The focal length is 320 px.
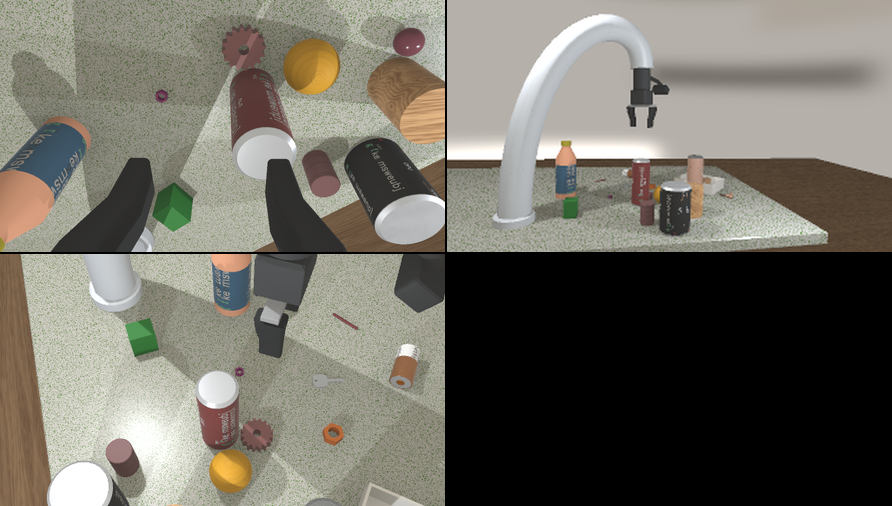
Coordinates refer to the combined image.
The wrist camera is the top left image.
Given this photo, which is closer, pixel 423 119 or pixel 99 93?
pixel 423 119

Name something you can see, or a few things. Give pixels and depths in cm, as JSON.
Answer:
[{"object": "bottle", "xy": [39, 175], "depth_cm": 31.1}, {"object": "cylinder", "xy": [409, 99], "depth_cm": 29.2}, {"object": "gear", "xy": [240, 40], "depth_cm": 32.6}, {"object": "nut", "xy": [160, 98], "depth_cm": 37.5}, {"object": "ball", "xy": [311, 66], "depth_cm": 30.0}, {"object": "can", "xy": [258, 124], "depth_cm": 25.2}]

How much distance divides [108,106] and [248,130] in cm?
21.0

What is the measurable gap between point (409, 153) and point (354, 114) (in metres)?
0.104

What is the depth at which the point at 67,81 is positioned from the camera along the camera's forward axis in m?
0.368

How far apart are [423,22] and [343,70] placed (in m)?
0.090

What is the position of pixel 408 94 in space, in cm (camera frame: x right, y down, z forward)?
(17.4, -3.0, 29.7)

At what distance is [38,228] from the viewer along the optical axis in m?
0.499

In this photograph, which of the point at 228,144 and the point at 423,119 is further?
the point at 228,144

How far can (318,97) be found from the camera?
14.83 inches

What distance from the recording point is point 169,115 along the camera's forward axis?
391 mm

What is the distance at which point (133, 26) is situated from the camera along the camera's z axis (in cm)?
33.4

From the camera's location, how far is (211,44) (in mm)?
344

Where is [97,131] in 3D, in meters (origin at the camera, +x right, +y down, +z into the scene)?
(-0.159, 0.007, 0.403)

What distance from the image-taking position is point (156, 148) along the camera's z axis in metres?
0.417

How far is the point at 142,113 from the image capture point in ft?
1.278

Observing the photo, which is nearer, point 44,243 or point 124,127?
point 124,127

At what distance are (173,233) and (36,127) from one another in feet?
0.831
